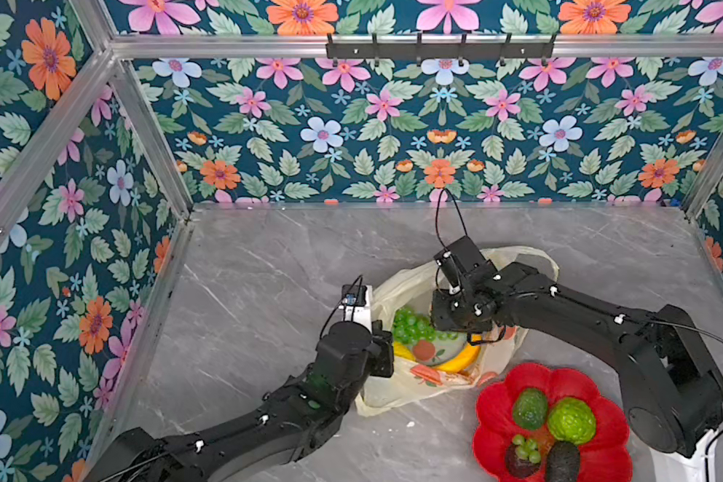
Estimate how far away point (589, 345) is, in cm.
60.5
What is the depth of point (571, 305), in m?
0.624
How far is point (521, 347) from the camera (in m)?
0.967
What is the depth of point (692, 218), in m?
1.267
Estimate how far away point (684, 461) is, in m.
0.558
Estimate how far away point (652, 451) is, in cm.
56.6
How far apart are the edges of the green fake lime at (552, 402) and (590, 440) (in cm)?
7.9
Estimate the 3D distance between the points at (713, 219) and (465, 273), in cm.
75.4
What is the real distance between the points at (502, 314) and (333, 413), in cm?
25.2
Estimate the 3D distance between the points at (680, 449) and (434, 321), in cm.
42.0
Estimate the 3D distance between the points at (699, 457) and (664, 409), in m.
0.096
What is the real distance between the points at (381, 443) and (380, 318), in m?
0.209
